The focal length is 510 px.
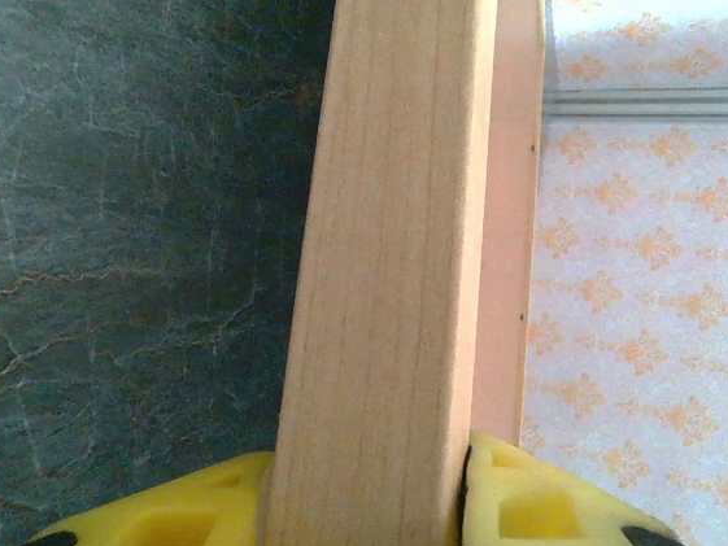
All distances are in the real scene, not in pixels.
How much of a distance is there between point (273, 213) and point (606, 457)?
0.626 metres

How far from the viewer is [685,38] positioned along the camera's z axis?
1.969 ft

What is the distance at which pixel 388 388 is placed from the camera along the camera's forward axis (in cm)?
7.0

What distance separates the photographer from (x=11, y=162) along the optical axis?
95mm

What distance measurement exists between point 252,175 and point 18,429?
92mm

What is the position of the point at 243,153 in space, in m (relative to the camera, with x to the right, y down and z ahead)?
(-0.037, -0.036, 0.154)

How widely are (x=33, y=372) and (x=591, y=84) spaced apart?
2.581 feet

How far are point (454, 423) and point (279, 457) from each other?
2.5 cm

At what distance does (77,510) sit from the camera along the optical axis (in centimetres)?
11.9

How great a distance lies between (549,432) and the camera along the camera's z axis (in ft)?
2.195

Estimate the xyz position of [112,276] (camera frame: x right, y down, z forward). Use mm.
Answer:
(-60, 1, 119)

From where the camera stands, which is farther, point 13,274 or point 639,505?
point 639,505

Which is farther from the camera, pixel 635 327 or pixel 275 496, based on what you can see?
pixel 635 327

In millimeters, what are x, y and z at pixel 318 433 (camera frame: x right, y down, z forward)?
(-6, 23, 71)

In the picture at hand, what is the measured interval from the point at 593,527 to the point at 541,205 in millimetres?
724

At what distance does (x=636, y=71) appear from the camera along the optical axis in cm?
67.4

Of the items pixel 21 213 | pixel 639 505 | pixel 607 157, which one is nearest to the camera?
pixel 21 213

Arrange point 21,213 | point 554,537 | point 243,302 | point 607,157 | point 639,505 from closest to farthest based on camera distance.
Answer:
1. point 554,537
2. point 21,213
3. point 243,302
4. point 639,505
5. point 607,157

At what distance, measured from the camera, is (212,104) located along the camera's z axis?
0.459 feet

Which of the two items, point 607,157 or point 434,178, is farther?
point 607,157

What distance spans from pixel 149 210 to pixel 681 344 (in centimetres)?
68.6

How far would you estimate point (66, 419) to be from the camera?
0.113 meters

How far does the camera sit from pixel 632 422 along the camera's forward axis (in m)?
0.636
